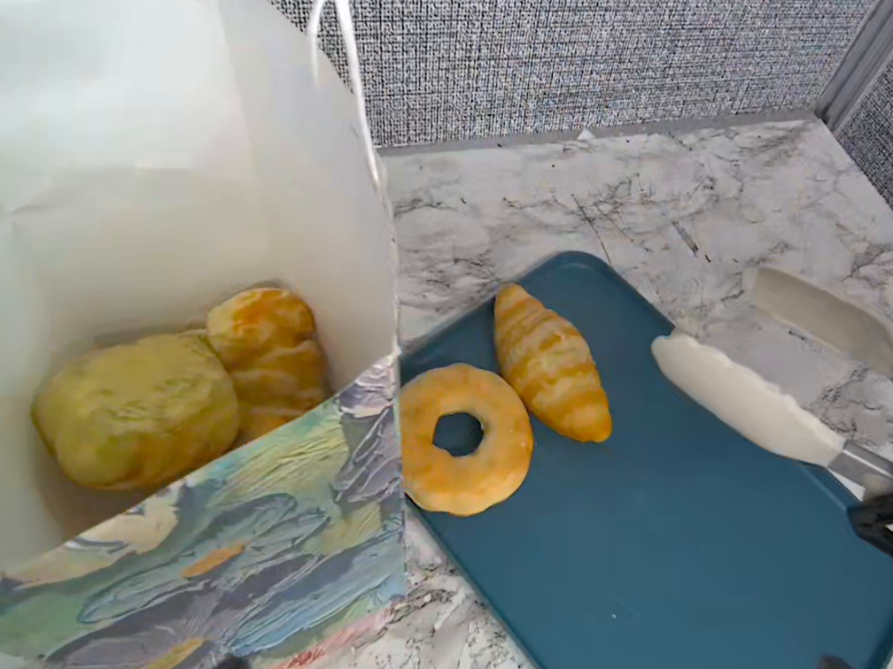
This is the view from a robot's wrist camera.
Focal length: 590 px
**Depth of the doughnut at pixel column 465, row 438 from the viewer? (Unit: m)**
0.434 m

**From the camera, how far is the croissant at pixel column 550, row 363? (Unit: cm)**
43.7 cm

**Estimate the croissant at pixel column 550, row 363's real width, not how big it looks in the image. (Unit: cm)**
6.4 cm

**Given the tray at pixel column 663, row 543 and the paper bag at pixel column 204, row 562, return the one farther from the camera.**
the tray

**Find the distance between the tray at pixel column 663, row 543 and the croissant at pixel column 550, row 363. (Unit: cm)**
14.5 cm

